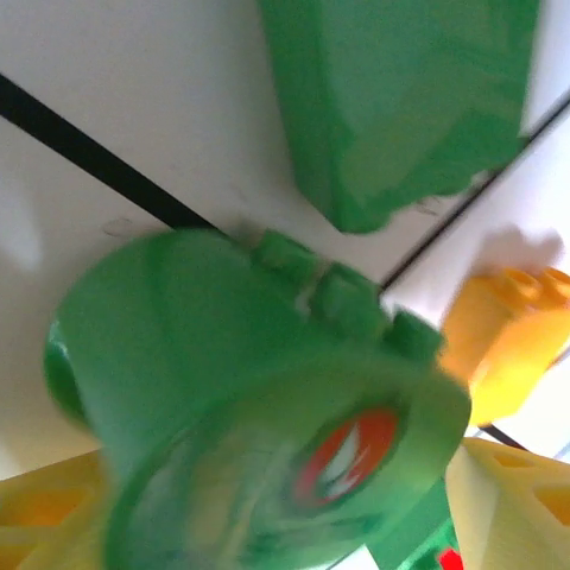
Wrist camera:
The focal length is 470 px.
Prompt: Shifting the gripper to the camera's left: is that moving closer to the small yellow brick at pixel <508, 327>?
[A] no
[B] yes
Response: [A] no

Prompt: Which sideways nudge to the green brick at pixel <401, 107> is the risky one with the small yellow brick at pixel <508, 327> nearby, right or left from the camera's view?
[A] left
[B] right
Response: [B] right

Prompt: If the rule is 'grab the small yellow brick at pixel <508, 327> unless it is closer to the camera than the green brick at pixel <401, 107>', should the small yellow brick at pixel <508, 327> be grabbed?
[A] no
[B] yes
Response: [B] yes

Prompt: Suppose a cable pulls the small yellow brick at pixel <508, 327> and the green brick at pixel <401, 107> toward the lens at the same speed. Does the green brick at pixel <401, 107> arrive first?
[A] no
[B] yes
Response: [B] yes

